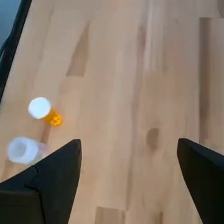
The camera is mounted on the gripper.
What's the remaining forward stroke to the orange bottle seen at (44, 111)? Roughly 14.2 centimeters ahead of the tips.
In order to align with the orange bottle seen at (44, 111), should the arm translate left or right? The orange bottle seen at (44, 111)? left.
